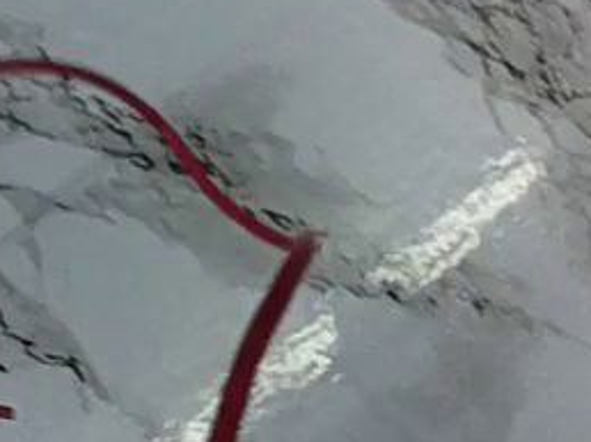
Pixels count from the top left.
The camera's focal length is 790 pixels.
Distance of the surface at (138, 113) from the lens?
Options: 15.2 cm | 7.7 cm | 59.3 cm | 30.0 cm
15.2 cm
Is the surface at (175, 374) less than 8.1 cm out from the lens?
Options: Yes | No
No
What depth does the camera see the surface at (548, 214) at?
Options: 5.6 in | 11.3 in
5.6 in
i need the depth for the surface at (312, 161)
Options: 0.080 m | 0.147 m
0.147 m
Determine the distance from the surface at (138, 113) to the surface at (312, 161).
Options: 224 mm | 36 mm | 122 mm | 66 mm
36 mm
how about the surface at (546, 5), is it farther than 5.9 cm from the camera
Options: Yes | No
Yes
